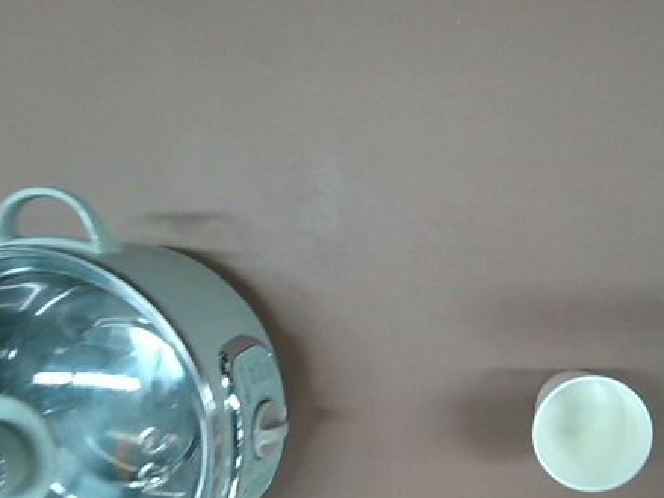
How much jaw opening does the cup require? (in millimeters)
77 millimeters
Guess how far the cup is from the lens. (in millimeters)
390 millimeters
